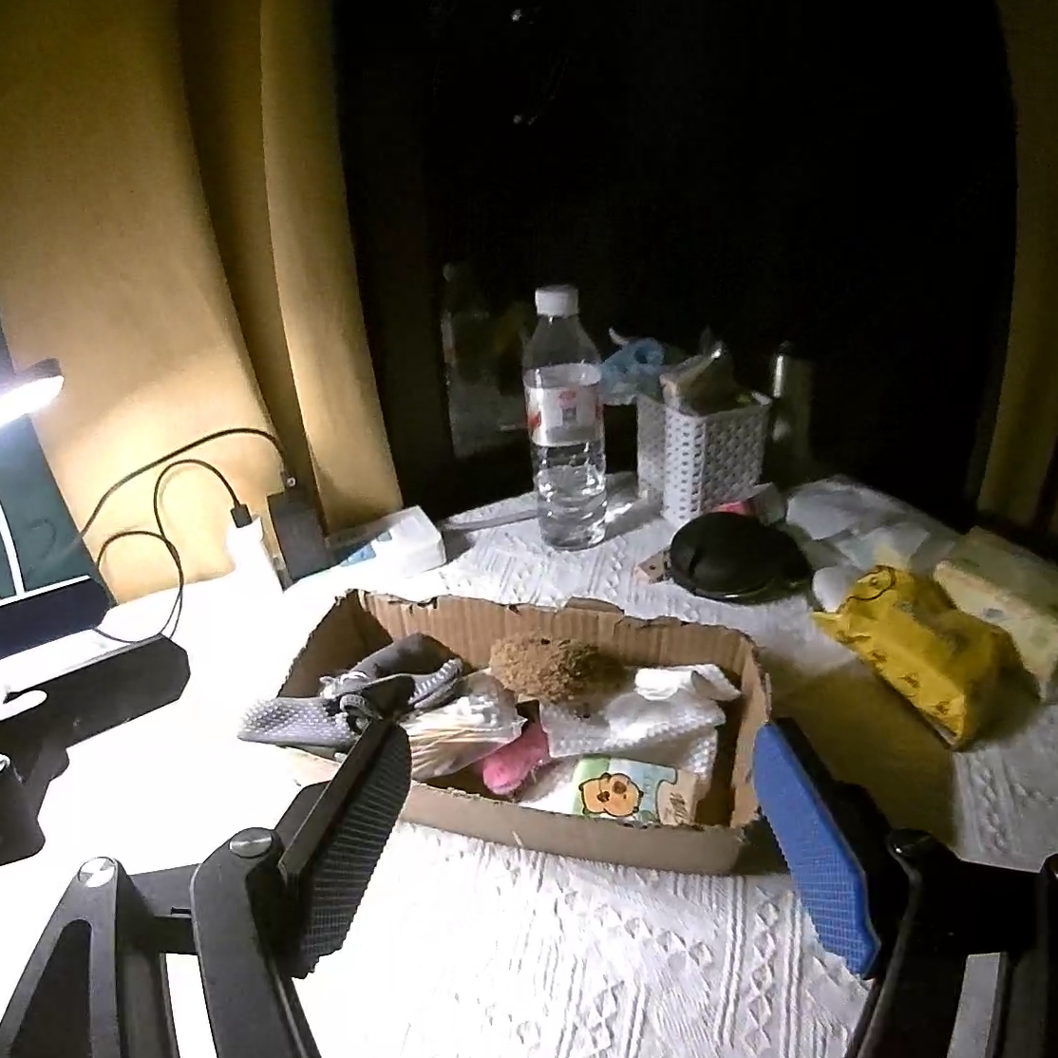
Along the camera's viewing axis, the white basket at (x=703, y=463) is 503 millimeters out.
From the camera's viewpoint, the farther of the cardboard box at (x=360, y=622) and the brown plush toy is the cardboard box.
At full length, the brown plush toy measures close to 73 millimeters.
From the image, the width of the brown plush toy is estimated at 35 millimeters.
